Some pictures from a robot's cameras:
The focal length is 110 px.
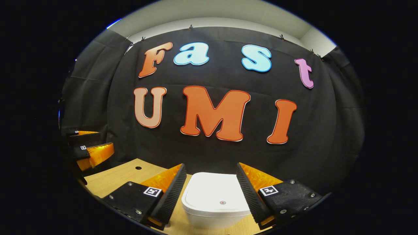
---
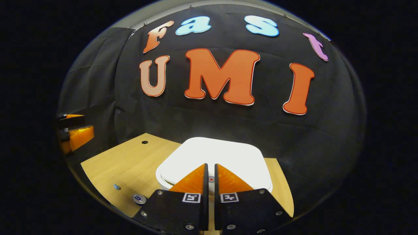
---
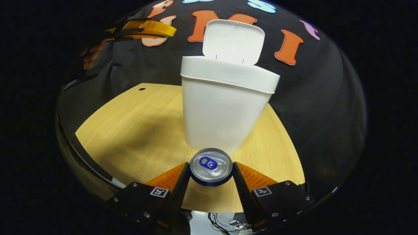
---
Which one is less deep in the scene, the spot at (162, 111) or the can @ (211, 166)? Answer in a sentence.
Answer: The nearer one is the can @ (211, 166).
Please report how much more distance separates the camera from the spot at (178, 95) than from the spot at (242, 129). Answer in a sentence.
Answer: The spot at (178, 95) is farther by 36.9 cm.
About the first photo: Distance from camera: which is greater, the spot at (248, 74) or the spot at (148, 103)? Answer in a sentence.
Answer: The more distant is the spot at (148, 103).
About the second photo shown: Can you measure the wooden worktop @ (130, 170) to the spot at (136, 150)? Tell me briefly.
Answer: Approximately 21.1 cm.
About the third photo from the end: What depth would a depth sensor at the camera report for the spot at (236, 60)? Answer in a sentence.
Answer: The camera is 45.9 cm from the spot at (236, 60).
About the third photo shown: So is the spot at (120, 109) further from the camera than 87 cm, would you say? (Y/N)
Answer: N
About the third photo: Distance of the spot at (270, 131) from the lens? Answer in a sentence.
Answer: That's 44.5 cm.
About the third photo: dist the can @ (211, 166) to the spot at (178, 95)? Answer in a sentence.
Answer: It comes to 58.4 cm.
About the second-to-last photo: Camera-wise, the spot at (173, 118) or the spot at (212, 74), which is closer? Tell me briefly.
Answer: The spot at (212, 74), I think.
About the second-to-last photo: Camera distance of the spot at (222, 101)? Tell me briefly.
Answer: About 49.4 cm from the camera.
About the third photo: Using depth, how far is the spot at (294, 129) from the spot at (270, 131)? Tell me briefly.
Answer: Around 40.2 cm.
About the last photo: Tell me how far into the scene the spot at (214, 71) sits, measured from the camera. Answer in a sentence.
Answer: The camera is 16.3 cm from the spot at (214, 71).
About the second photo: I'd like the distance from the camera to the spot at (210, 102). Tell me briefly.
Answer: 51.7 cm.
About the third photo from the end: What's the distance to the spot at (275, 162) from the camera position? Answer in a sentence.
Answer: I'd say 55.2 cm.
